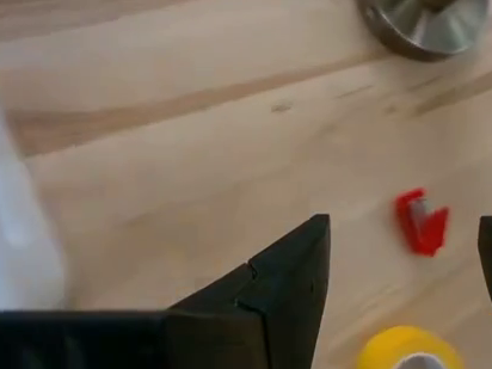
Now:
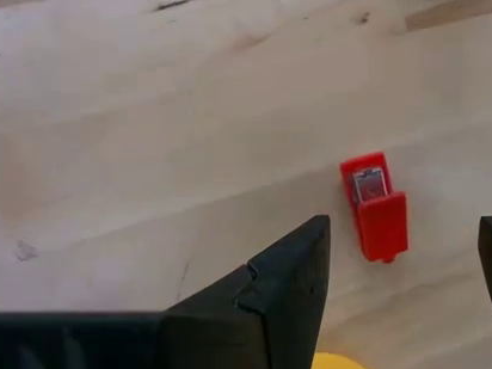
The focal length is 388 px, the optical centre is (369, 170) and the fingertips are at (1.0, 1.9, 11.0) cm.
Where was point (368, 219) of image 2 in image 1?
[422, 229]
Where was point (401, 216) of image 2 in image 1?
[442, 224]
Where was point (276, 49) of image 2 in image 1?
[346, 132]
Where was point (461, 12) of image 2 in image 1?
[443, 102]
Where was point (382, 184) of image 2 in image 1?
[424, 206]
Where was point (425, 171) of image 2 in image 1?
[441, 197]
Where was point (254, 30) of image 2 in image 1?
[330, 121]
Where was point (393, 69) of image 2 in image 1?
[413, 138]
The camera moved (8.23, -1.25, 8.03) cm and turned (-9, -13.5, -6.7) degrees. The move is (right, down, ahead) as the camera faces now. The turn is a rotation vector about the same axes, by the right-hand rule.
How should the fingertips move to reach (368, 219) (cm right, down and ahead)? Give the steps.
Same point in image 1: (422, 229)
Lens distortion: small
Corrected for the turn = (422, 229) rotated by (9, 13.5, 6.7) degrees = (514, 181)
Parallax in x = 514 - 368 = 146 px
Pixels from centre = 514 - 369 = 145 px
Depth = (focal length * move right - pixels from centre * move ahead) / parallax = (388 * 8.23 - 145 * 8.03) / 146 = (3193.24 - 1164.35) / 146 = 2028.89 / 146 = 13.9 cm
Right of the camera = (x - centre x) * depth / focal length = (368 - 369) * 13.9 / 388 = 0.0 cm
Down from the camera = (y - centre y) * depth / focal length = (219 - 170) * 13.9 / 388 = 1.8 cm
Offset = (right, down, depth) - fingertips = (0.0, 1.8, 13.9) - (1.0, 1.9, 11.0) = (-1.0, -0.1, 2.9) cm
Is that point where the fingertips would close? no
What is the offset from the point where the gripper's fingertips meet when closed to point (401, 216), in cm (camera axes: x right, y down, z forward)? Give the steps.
Same point in image 1: (442, 224)
Lens distortion: small
Corrected for the turn = (442, 224) rotated by (9, 13.5, 6.7) degrees = (538, 179)
Parallax in x = 538 - 401 = 137 px
Pixels from centre = 538 - 369 = 169 px
Depth = (focal length * move right - pixels from centre * move ahead) / parallax = (388 * 8.23 - 169 * 8.03) / 137 = (3193.24 - 1357.07) / 137 = 1836.17 / 137 = 13.4 cm
Right of the camera = (x - centre x) * depth / focal length = (401 - 369) * 13.4 / 388 = 1.1 cm
Down from the camera = (y - centre y) * depth / focal length = (216 - 170) * 13.4 / 388 = 1.6 cm
Offset = (right, down, depth) - fingertips = (1.1, 1.6, 13.4) - (1.0, 1.9, 11.0) = (0.1, -0.3, 2.4) cm
Is that point where the fingertips would close? no
